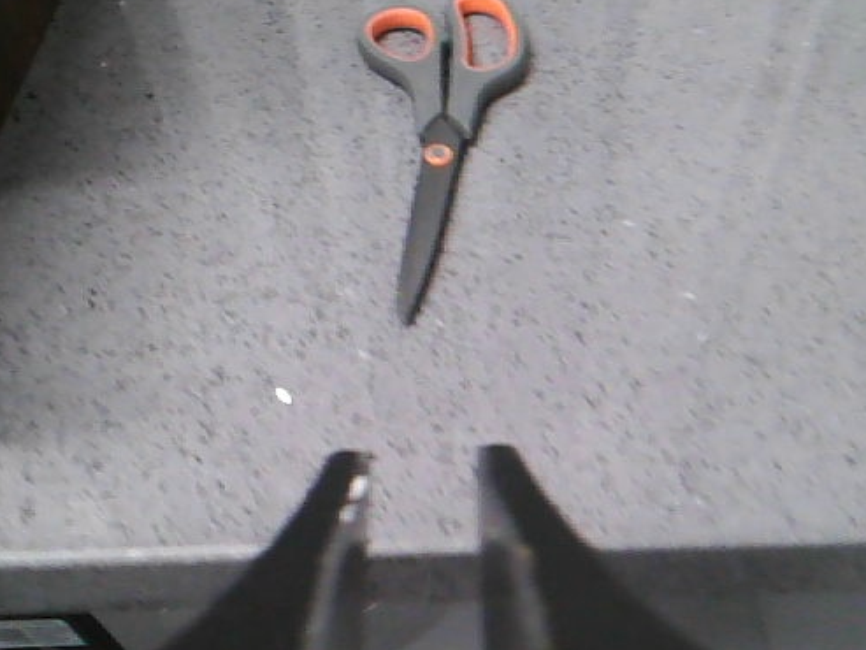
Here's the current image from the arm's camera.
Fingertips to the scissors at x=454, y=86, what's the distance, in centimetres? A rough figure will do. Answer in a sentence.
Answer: Measured from the fingertips, the scissors at x=454, y=86 is 28 cm away.
